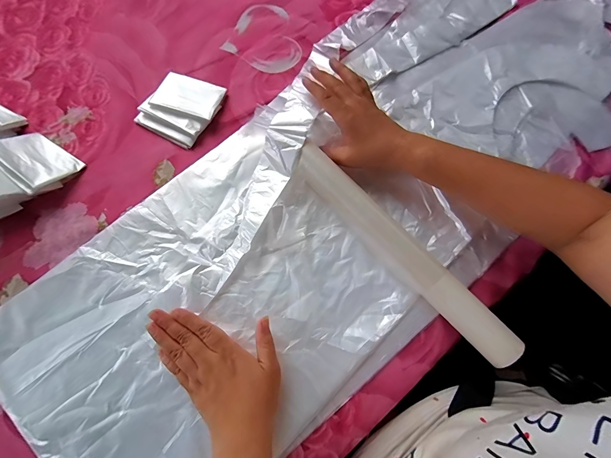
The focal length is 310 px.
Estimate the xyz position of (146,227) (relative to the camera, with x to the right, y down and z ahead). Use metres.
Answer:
(-0.188, -0.002, 0.361)

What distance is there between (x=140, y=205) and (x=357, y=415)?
0.34m

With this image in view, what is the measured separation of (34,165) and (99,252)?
0.432ft

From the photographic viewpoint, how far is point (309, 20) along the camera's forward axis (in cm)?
47.3

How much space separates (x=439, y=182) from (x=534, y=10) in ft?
1.30

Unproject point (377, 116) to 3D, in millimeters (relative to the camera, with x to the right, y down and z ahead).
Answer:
(84, -132, 357)

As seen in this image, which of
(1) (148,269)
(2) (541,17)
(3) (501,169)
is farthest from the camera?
(2) (541,17)

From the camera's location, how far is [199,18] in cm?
46.6

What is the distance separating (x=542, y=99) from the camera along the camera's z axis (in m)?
0.44

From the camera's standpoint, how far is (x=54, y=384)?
1.009 feet

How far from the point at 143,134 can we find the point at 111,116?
2.14 inches

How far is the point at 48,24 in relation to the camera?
44.8 centimetres

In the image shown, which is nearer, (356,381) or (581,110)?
(356,381)

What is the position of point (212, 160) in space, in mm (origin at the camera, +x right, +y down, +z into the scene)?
(-120, -87, 391)

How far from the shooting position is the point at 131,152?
15.72 inches

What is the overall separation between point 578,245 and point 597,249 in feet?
0.04

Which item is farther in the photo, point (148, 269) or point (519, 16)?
point (519, 16)

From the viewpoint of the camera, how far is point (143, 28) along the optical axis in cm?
45.7

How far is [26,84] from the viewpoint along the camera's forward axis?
41.7cm

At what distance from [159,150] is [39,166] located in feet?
0.43

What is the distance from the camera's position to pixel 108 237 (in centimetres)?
35.5

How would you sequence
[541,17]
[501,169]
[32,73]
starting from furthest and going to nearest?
[541,17] > [32,73] > [501,169]

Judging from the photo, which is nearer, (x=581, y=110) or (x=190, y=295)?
(x=190, y=295)
